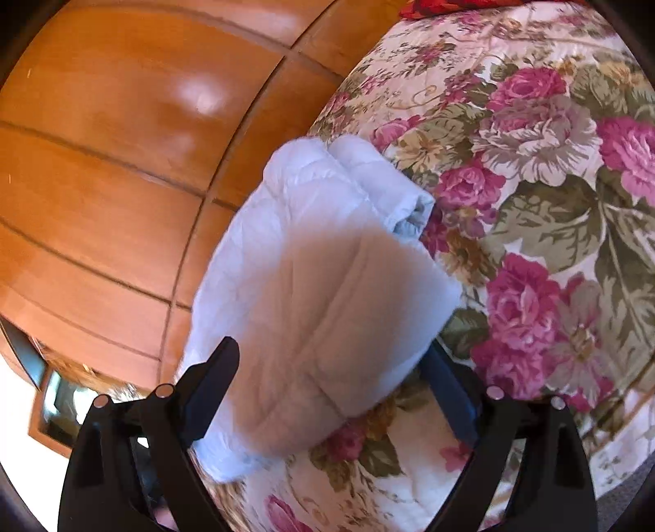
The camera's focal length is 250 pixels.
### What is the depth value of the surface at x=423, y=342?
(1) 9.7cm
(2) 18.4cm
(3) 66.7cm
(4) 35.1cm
1

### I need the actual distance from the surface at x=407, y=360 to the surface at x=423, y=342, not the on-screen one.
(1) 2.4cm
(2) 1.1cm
2

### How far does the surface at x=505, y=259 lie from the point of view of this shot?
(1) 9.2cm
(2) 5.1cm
1

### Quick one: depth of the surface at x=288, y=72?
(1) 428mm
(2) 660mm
1

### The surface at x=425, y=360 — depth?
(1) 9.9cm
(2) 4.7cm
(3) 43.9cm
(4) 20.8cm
1

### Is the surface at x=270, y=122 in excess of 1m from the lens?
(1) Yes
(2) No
2

